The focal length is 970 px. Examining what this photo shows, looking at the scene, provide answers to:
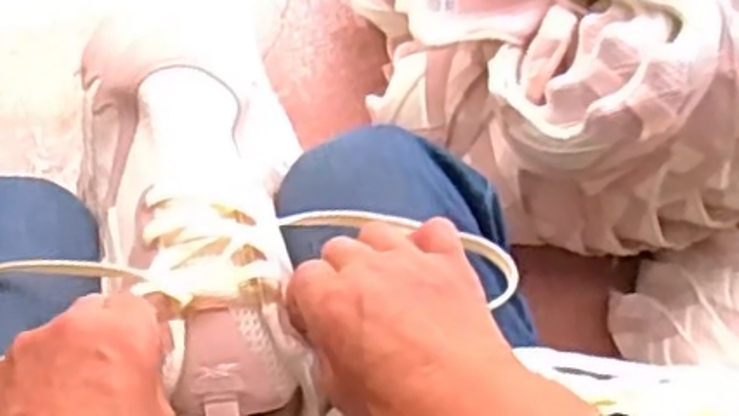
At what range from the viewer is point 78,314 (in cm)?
36.7

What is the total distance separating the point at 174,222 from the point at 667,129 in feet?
1.25

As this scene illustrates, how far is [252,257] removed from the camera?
0.45m

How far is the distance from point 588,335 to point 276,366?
1.759 feet

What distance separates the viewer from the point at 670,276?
0.91 m

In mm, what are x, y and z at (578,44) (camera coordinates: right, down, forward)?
(141, -113, 722)

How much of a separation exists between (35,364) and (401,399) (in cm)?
13.9

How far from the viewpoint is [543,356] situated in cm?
49.6

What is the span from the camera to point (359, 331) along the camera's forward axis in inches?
15.07

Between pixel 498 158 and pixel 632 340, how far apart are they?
209 mm

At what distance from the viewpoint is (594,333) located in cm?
92.4

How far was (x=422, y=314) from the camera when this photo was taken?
1.273 ft

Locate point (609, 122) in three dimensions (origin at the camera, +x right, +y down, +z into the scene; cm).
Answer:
(15.3, -5.5, 68.0)

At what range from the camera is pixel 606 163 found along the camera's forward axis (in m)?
0.74

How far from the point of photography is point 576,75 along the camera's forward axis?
69.3 cm

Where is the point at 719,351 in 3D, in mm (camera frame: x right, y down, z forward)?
(260, 111, 792)
